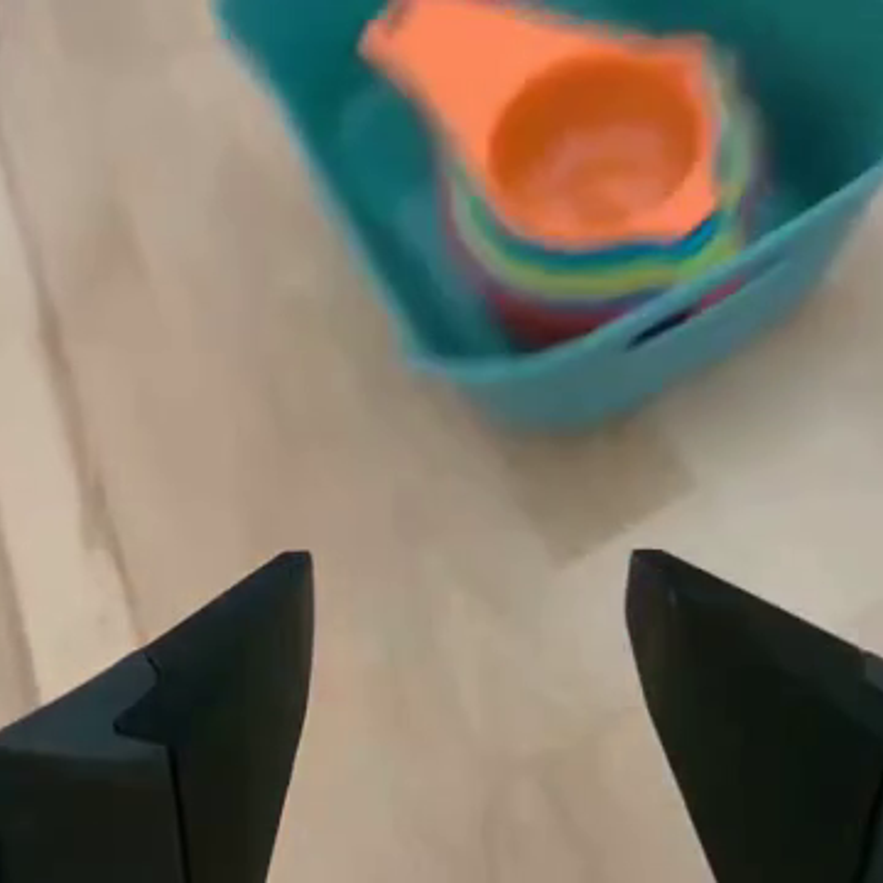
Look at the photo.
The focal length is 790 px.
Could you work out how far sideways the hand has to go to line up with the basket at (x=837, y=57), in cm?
right 10.5
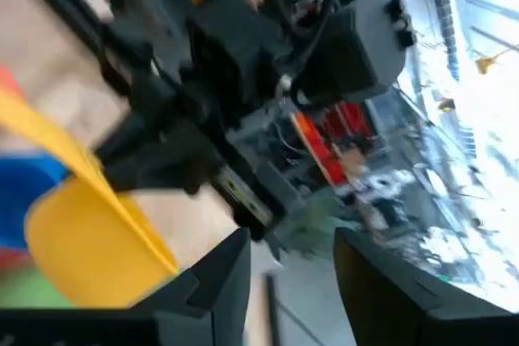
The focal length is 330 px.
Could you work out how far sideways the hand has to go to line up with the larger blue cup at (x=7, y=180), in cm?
left 21.8
